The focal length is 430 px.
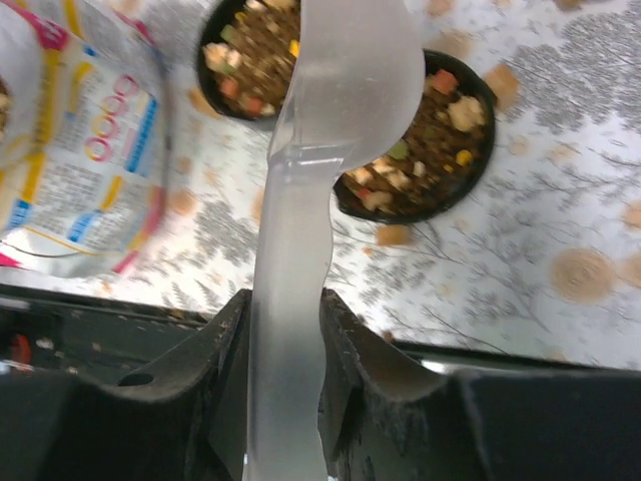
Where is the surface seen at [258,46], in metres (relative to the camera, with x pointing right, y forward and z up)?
(-0.055, 0.377, 0.170)

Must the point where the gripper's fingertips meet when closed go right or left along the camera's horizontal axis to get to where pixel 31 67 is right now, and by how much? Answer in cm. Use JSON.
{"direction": "left", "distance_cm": 16.0}

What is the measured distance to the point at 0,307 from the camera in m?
0.555

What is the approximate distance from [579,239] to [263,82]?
28.0 centimetres

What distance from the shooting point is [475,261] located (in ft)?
1.163

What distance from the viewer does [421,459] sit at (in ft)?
0.147

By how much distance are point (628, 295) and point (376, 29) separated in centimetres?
29.8

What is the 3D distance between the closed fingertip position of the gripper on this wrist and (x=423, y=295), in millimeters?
242

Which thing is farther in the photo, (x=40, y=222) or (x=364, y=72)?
(x=40, y=222)

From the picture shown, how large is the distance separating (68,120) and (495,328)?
1.175ft

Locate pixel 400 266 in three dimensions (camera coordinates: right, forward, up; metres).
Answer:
(0.067, 0.375, -0.022)

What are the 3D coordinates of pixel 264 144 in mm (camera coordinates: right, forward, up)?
(-55, 422, 93)

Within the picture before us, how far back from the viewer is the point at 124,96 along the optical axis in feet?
1.079

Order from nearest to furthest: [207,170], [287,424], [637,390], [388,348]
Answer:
[637,390], [388,348], [287,424], [207,170]

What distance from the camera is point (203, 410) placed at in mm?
62

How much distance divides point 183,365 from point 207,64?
1.217 feet

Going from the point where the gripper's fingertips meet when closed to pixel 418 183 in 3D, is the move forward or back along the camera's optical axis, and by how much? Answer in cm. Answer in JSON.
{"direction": "forward", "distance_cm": 18.5}

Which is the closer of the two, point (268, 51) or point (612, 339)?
point (612, 339)

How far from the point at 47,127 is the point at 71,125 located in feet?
0.076

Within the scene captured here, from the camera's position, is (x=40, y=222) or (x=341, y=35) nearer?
(x=341, y=35)

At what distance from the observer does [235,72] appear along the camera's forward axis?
15.05 inches

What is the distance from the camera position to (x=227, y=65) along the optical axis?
15.11 inches

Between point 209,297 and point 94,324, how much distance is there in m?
0.173

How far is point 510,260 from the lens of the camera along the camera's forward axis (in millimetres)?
346

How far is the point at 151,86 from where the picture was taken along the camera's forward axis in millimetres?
361

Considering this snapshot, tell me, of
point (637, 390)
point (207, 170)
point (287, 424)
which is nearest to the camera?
point (637, 390)

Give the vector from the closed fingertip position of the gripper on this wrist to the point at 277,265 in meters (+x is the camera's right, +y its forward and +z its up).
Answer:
(0.000, -0.025, 0.013)
